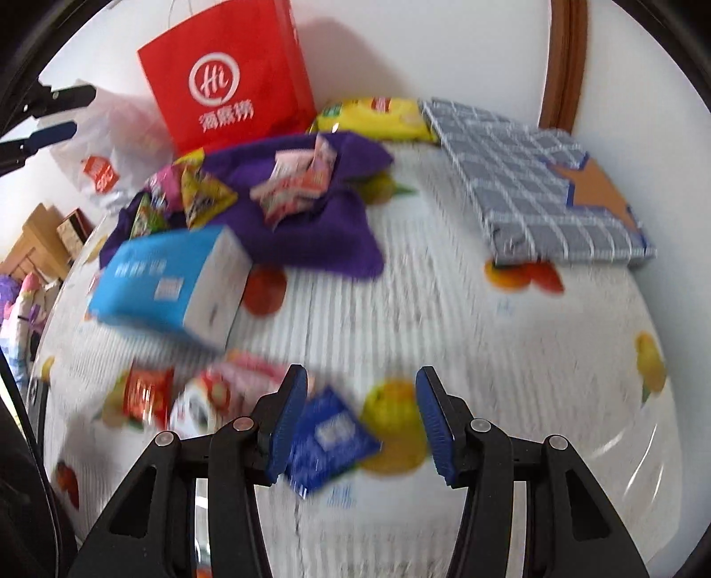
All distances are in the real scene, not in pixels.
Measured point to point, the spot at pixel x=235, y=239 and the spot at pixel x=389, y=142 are 268 millimetres apart.
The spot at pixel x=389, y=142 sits 342 millimetres from the camera.
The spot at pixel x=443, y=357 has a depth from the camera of 174 millimetres.
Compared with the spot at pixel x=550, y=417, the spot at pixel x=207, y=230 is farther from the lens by 44 millimetres.
